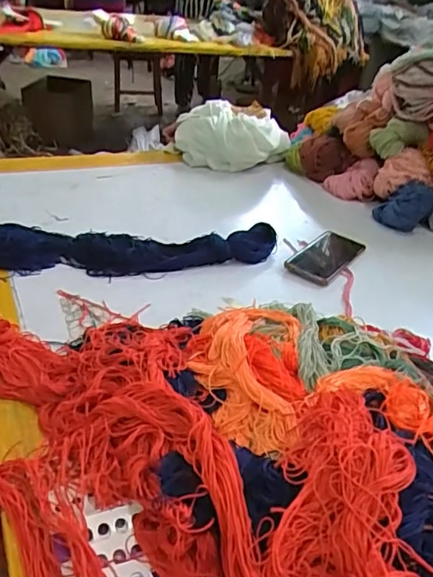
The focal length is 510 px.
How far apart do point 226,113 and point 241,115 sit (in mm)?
37

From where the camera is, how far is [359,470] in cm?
35.2

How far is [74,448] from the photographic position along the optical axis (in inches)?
17.18

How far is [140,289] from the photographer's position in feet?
2.331

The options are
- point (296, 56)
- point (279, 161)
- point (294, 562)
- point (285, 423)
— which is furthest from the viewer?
point (296, 56)

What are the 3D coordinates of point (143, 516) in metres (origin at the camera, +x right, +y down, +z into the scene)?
(-0.057, 0.179, 0.393)

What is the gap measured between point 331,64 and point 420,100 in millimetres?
1809

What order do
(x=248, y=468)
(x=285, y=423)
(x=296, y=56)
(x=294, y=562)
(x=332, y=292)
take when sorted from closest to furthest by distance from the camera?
(x=294, y=562)
(x=248, y=468)
(x=285, y=423)
(x=332, y=292)
(x=296, y=56)

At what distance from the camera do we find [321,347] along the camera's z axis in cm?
51.2

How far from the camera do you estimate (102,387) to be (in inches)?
18.49

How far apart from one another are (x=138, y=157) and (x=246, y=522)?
910 millimetres

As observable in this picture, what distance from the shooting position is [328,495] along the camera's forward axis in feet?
1.148

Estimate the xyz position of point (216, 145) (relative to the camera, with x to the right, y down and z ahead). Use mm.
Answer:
(0, -307, 1101)

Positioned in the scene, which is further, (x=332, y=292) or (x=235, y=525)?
(x=332, y=292)

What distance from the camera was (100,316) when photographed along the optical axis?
0.636m

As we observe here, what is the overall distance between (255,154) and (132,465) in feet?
2.746

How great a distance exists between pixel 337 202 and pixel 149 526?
80.5cm

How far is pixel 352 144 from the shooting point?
3.576 ft

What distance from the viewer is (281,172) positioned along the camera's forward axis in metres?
1.159

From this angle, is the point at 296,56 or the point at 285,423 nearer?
the point at 285,423

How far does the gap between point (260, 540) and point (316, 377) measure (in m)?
0.175

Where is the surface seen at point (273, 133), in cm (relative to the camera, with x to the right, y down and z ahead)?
(12.6, -34.4, 113.9)

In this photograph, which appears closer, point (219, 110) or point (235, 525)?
point (235, 525)
